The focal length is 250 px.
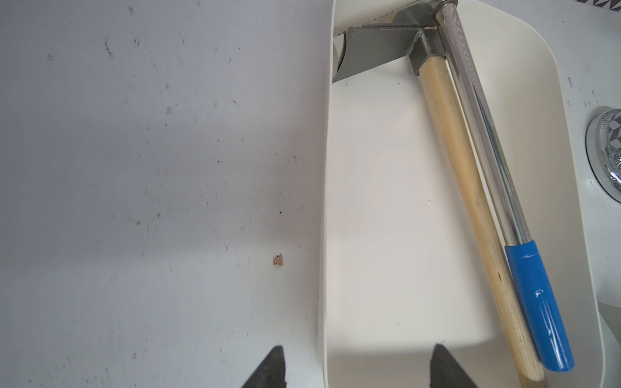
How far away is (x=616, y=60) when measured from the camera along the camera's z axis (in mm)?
421

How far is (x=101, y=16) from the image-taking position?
0.265m

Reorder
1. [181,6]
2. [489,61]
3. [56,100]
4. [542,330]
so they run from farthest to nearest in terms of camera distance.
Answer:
[489,61] → [181,6] → [56,100] → [542,330]

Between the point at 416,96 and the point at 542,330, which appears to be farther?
the point at 416,96

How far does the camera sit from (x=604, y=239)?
32.2cm

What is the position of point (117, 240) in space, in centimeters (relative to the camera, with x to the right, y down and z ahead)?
(-15.7, 3.7, 22.3)

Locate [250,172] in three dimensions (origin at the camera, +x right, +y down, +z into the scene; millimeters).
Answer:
(-57, -20, 253)

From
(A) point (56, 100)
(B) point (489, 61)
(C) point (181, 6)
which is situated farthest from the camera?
(B) point (489, 61)

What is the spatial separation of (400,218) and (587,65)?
48.1 centimetres

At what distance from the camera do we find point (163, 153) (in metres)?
0.245

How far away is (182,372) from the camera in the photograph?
8.23 inches

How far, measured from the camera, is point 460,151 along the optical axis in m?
0.257

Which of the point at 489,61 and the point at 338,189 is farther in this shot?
the point at 489,61

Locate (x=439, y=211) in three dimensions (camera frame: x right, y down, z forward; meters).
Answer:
(0.152, 0.019, 0.278)

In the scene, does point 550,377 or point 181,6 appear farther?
point 181,6

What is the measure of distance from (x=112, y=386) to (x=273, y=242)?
0.499ft

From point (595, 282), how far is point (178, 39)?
1.922ft

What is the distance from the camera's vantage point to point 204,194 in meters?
0.242

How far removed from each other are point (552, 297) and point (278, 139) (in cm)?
30.0

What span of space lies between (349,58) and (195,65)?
158mm

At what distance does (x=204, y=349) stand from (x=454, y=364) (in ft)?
0.675

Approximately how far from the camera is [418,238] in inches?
10.47

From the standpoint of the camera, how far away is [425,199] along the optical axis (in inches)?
10.94
